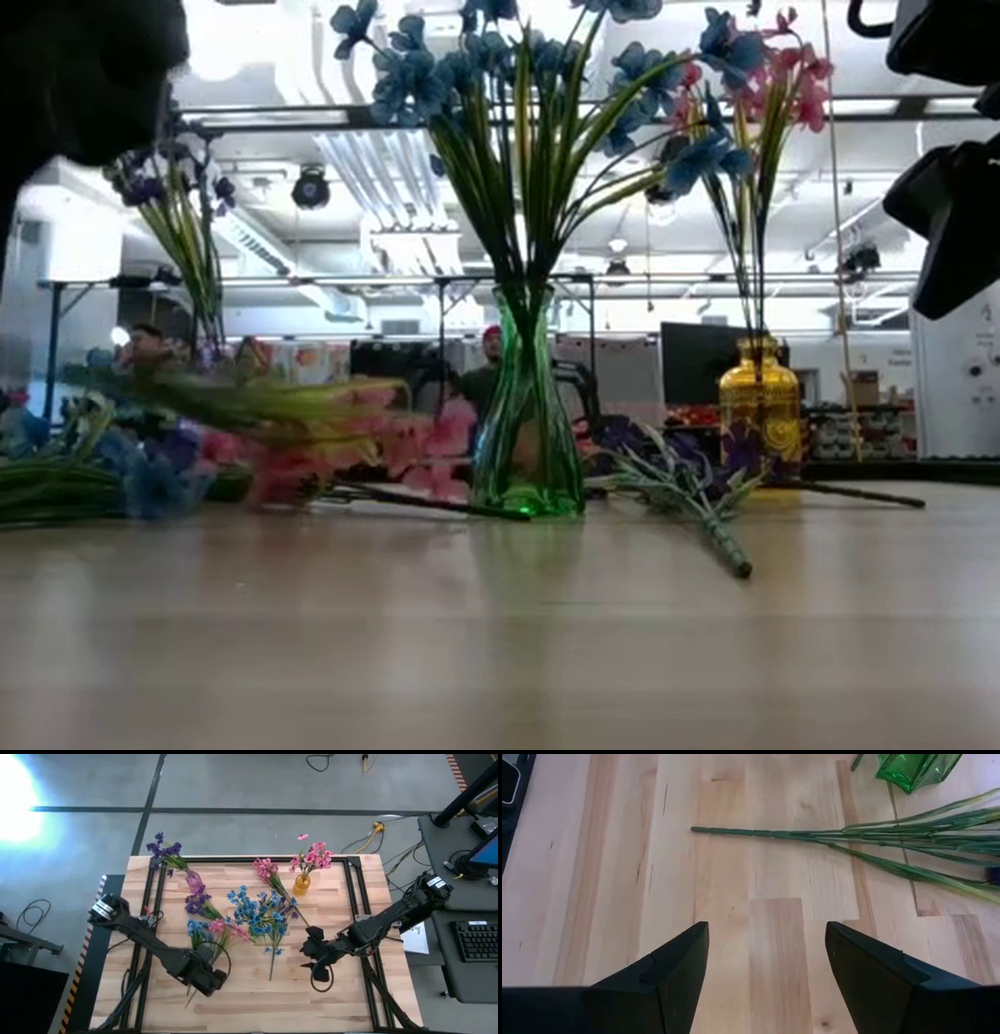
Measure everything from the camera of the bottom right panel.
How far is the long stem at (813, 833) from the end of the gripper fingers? 0.137 m from the fingertips.
